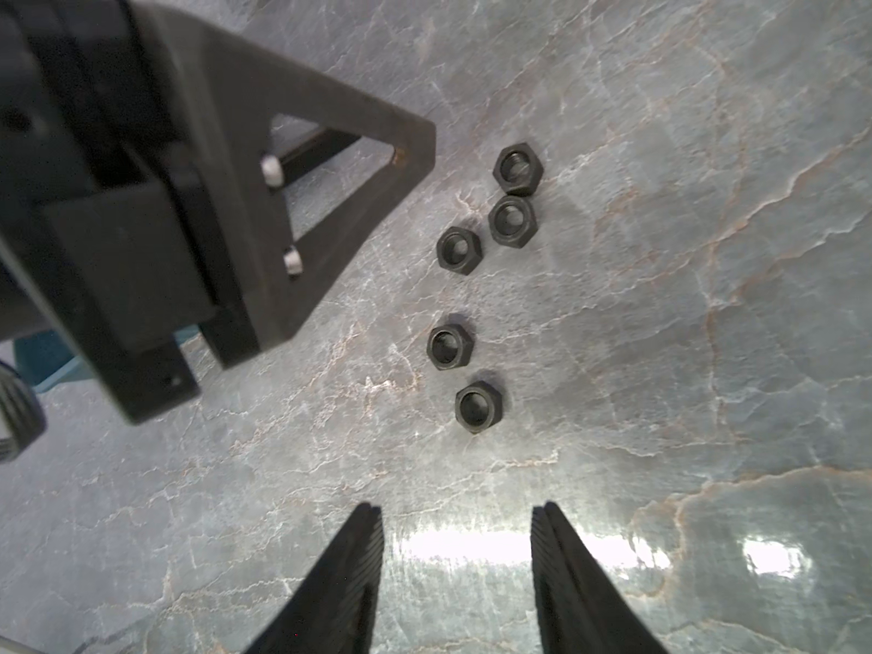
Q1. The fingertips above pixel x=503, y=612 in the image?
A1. Yes.

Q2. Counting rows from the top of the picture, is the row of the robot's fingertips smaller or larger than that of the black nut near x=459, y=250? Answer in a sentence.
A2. The row number is larger for the robot's fingertips.

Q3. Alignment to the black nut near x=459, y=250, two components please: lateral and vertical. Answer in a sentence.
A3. Aligning the claw with the black nut near x=459, y=250 in the gripper's frame takes 0.1 in right and 1.3 in up.

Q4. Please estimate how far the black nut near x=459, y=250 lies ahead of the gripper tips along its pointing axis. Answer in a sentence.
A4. Projected onto the approach axis, the distance from the fingertips to the black nut near x=459, y=250 comes to 4.8 in.

